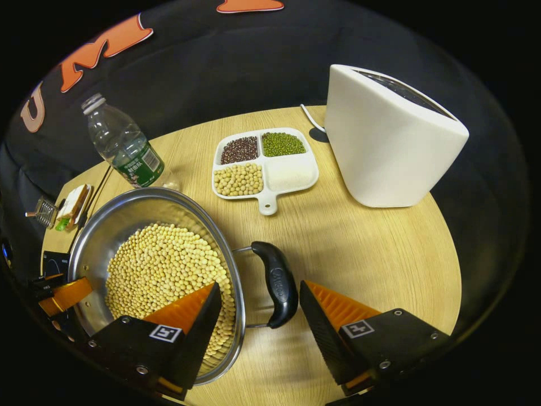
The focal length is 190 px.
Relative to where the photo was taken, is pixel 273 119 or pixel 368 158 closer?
pixel 368 158

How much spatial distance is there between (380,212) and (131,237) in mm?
348

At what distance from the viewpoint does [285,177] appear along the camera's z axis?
23.8cm

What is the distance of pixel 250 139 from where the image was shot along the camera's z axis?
0.989 ft

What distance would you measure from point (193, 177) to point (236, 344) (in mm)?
268

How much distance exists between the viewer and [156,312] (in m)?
0.08

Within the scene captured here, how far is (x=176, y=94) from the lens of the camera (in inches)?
14.18

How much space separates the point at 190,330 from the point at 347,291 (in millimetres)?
154

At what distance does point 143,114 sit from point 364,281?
2.201 ft

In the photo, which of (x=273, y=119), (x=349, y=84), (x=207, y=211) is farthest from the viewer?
(x=273, y=119)

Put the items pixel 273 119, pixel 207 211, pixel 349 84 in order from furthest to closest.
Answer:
1. pixel 273 119
2. pixel 207 211
3. pixel 349 84

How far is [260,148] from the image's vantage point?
0.27m

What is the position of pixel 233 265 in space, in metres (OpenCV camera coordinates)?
(-0.026, 0.052, 0.123)

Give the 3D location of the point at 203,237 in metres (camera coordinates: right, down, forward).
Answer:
(-0.075, 0.045, 0.191)

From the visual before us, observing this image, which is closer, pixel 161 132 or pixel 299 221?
pixel 299 221

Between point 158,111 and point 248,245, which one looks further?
point 158,111

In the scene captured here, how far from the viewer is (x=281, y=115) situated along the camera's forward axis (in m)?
0.38

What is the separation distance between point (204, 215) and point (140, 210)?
118 mm

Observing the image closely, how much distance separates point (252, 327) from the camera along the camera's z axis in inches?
5.47

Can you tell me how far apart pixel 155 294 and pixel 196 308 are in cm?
11.1

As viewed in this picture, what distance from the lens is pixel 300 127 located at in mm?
337

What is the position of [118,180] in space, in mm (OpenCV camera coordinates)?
(-344, -63, 300)

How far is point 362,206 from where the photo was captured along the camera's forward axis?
21.4 cm
